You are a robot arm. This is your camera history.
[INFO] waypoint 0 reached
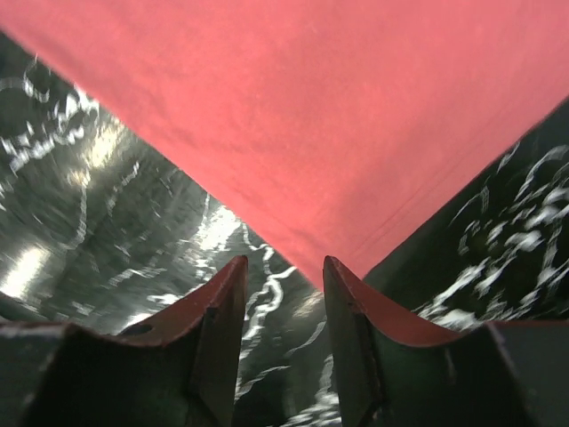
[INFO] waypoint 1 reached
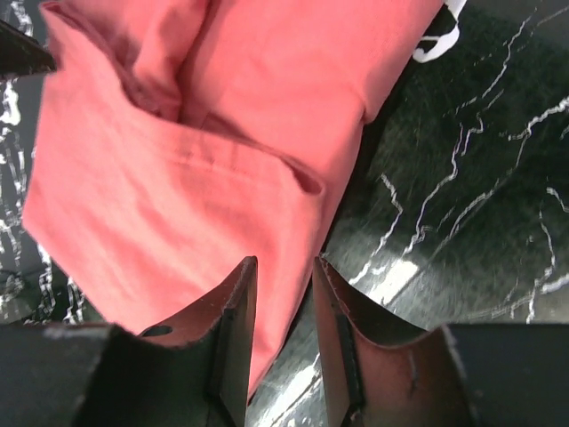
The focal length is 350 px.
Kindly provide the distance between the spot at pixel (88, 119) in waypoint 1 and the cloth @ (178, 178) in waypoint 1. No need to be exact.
About 9 centimetres, straight-line.
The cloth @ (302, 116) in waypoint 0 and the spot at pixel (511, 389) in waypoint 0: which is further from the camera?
I think the cloth @ (302, 116) in waypoint 0.
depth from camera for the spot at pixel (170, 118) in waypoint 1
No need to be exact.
It's roughly 20 centimetres from the lens.
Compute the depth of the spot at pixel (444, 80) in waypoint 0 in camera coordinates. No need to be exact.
It's about 21 centimetres away.
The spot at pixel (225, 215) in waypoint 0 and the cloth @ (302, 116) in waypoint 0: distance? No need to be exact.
Approximately 9 centimetres.
